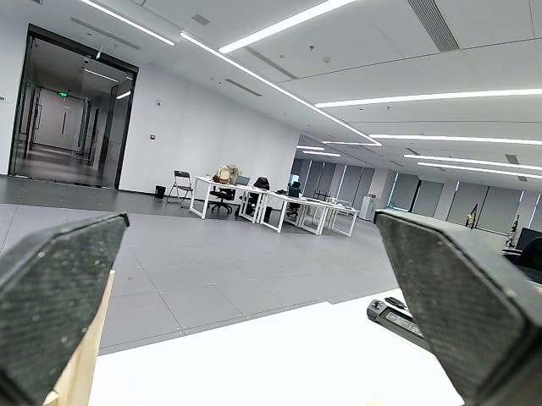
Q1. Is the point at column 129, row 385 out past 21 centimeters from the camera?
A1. yep

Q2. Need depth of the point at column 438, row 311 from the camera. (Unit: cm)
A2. 6.5 centimeters

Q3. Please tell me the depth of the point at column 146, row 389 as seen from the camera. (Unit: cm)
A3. 36.1 centimeters

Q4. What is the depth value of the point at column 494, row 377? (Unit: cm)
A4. 4.9 centimeters

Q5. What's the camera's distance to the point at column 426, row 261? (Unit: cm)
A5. 6.8 centimeters

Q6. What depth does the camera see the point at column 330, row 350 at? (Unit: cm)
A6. 55.4 centimeters

